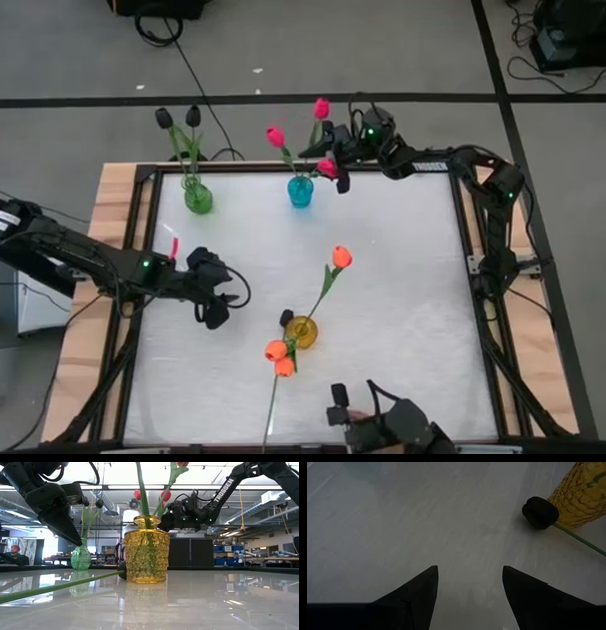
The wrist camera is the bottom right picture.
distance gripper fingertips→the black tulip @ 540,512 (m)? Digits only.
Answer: 0.135
